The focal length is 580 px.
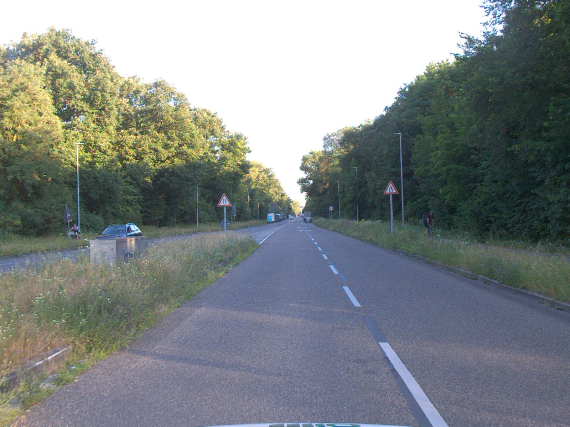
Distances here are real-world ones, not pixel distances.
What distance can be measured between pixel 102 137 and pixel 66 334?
192ft

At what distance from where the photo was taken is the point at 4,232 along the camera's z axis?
43.2m

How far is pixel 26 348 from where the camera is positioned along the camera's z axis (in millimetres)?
5686

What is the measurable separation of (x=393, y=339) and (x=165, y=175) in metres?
67.2

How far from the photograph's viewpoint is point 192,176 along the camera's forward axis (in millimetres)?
73826

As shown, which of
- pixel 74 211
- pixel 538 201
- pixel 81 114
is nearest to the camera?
pixel 538 201

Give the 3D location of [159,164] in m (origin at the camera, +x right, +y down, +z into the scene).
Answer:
(-16.44, -6.10, 75.22)

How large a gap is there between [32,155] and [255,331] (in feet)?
142

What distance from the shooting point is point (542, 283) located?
11.3m

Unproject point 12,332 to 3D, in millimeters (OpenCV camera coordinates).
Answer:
(-2507, 1043, 5298)

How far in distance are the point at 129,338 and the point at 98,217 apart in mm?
54596

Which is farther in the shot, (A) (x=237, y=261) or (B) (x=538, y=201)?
(B) (x=538, y=201)

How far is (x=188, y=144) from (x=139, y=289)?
72.1 metres

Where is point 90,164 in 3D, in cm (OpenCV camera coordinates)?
(-2077, -500, 6138)

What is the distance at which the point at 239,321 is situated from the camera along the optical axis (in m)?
8.55

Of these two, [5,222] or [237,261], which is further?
[5,222]

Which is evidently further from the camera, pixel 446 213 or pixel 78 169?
pixel 78 169

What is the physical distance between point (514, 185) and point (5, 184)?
38645mm

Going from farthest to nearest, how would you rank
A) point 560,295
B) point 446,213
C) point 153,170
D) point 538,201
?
point 153,170
point 446,213
point 538,201
point 560,295

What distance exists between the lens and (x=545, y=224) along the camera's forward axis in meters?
24.5

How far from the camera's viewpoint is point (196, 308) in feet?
32.0

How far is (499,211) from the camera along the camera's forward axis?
28150 mm

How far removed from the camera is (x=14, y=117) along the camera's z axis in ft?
153
